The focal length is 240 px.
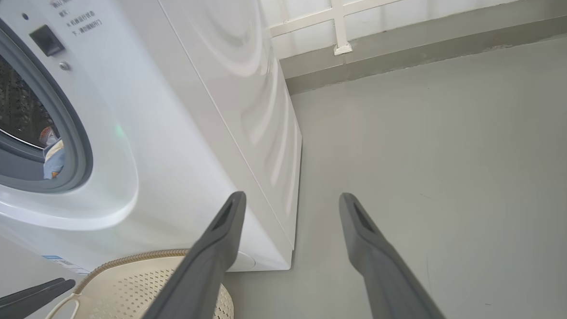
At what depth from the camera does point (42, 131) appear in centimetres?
38.6

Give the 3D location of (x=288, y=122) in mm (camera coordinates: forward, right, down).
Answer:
(554, 14, -86)

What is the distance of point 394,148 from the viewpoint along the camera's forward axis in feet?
1.839

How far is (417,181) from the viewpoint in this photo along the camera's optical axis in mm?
469

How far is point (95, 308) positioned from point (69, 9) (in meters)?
0.482

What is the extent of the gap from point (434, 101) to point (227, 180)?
2.142 feet

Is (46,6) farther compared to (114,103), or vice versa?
(114,103)

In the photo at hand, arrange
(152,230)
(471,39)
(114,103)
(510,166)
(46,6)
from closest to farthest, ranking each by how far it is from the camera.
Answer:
(46,6) < (114,103) < (152,230) < (510,166) < (471,39)

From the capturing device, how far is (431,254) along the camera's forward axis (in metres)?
0.357

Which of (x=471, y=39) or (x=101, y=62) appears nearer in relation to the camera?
(x=101, y=62)

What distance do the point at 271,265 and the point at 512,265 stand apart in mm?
351

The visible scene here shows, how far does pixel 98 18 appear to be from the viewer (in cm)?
15.9

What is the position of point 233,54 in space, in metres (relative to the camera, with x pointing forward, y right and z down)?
(0.310, -0.066, -0.140)

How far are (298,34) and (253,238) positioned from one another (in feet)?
2.717

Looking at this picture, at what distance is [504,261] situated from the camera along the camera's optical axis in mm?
315

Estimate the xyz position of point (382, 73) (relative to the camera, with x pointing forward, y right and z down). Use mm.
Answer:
(866, 372, -320)

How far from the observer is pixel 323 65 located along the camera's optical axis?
85.4cm

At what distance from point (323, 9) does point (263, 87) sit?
0.589 m

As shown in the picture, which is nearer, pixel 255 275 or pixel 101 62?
pixel 101 62

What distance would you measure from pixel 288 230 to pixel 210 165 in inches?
9.11

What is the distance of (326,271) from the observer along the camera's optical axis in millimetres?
392

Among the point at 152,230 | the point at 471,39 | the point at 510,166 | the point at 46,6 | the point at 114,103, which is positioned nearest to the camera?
the point at 46,6

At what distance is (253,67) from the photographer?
0.377 meters
